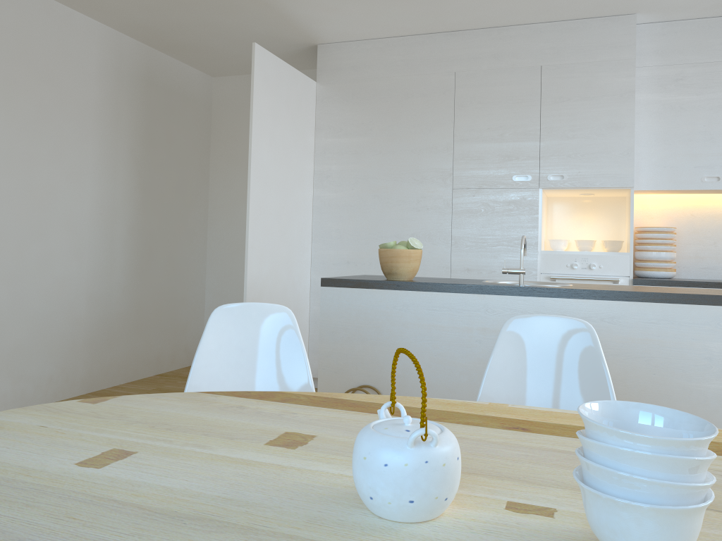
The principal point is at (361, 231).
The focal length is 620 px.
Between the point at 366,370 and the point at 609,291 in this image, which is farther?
the point at 366,370

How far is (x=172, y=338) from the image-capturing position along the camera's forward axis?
17.8 feet

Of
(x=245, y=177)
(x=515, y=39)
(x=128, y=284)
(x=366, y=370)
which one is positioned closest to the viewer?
(x=366, y=370)

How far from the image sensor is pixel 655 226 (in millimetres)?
4568

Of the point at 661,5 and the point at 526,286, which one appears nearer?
the point at 526,286

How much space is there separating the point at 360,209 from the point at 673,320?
2699 millimetres

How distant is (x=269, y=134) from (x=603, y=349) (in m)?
2.60

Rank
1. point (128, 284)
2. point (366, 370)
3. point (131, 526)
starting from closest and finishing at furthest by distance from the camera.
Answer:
point (131, 526) < point (366, 370) < point (128, 284)

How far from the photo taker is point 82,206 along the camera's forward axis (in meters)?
4.43

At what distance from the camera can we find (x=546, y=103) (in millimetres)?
4294

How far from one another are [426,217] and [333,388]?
2.01 meters

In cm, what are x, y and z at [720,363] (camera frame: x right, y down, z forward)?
(132, 49, 230)

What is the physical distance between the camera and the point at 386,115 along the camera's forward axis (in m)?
4.69

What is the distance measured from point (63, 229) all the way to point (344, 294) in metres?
2.47

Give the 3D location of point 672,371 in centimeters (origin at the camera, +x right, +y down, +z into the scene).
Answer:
(117, 53, 235)

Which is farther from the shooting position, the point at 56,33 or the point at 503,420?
the point at 56,33

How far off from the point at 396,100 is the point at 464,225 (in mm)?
1073

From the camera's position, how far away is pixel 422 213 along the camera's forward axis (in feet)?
15.0

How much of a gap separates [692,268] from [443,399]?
370 centimetres

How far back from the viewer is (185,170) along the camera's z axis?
5565mm

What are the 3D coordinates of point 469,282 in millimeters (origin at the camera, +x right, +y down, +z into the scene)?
(498, 233, 2852)

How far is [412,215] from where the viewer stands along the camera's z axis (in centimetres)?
459

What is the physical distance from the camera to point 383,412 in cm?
90
